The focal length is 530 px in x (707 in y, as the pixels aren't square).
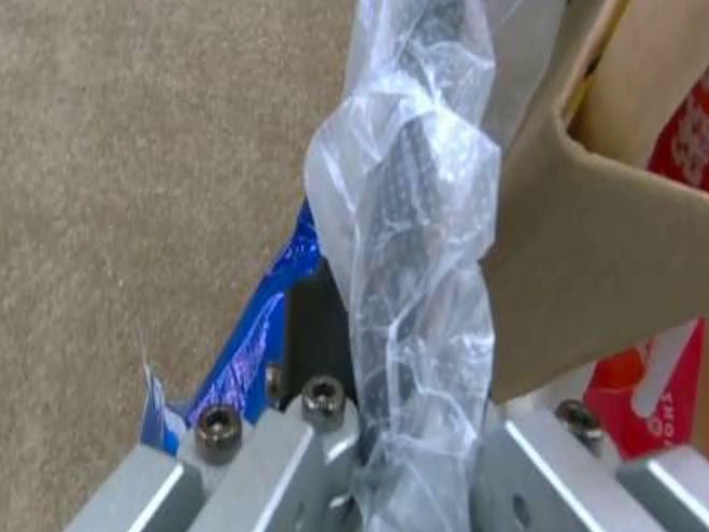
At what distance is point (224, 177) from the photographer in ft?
1.48

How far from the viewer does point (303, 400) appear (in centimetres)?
9.9

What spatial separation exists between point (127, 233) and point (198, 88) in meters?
0.12

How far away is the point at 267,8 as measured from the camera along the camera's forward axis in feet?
1.69

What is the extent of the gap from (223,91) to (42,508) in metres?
0.30

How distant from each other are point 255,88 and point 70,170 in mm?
171

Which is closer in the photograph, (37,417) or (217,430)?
(217,430)

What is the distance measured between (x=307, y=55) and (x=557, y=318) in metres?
0.42

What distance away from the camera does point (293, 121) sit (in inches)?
18.92

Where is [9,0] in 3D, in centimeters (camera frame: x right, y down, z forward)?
(-32.4, -18.7, 46.3)

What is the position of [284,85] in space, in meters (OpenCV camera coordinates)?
(-0.067, -0.127, 0.491)

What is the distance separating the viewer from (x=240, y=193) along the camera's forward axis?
1.471ft

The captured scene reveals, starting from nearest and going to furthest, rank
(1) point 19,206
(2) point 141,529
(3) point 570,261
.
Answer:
(2) point 141,529
(3) point 570,261
(1) point 19,206

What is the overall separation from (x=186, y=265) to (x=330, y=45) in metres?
0.22

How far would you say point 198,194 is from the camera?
441mm

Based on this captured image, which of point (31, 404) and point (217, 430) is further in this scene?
point (31, 404)

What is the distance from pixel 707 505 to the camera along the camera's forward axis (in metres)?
0.08

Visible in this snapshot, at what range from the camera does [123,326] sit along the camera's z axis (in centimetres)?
39.5

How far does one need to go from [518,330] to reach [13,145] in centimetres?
44.5

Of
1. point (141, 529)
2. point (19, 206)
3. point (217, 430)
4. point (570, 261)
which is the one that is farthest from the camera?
point (19, 206)

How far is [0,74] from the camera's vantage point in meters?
0.44

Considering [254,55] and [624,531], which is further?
[254,55]

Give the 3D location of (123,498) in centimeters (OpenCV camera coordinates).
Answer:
(-3.4, 2.6, 7.5)
